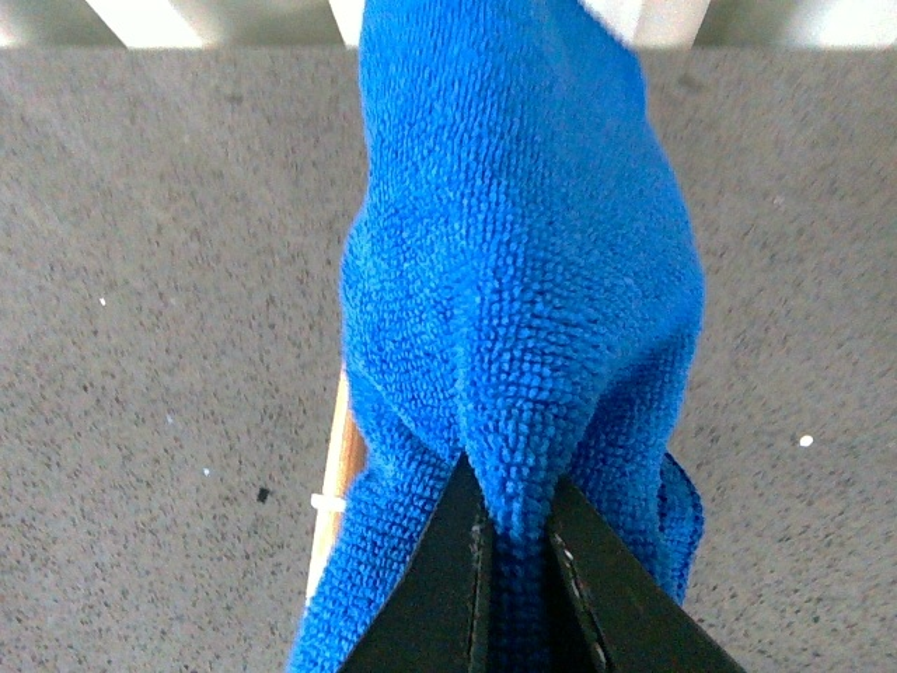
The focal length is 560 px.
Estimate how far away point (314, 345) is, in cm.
31.4
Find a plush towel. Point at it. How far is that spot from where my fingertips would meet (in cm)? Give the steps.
Where the fingertips would meet: pixel (497, 462), depth ≈ 10.2 cm
Plush towel: pixel (519, 251), depth ≈ 9.8 cm
Forward = object depth − fingertip depth = 9.8 − 10.2 = -0.4 cm
Right of the fingertips ≈ 0.4 cm
Down from the fingertips ≈ -3.8 cm
Straight-line distance = √(forward² + right² + down²) = √((-0.4)² + 0.4² + (-3.8)²) = 3.8 cm
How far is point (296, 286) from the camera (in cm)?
32.6
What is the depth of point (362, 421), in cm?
11.7
